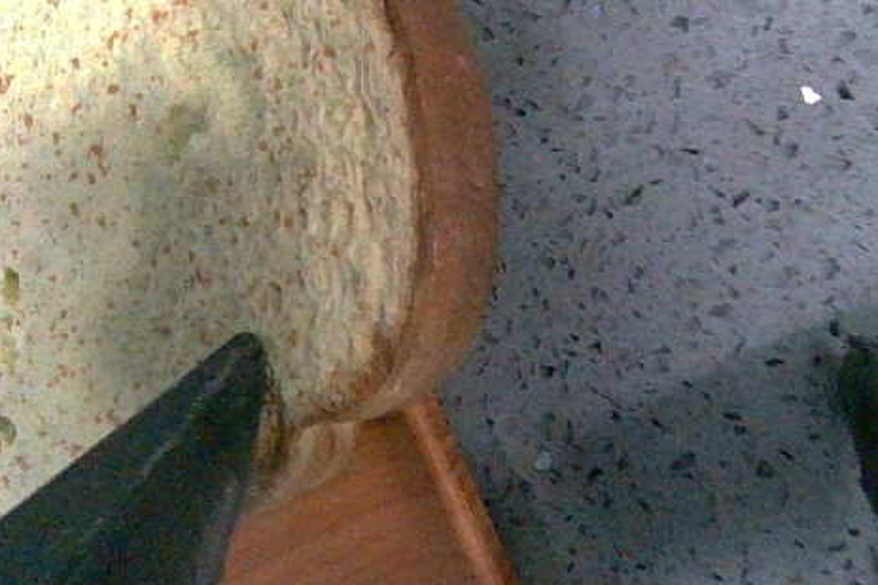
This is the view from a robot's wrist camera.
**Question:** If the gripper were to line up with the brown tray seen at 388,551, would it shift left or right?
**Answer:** left

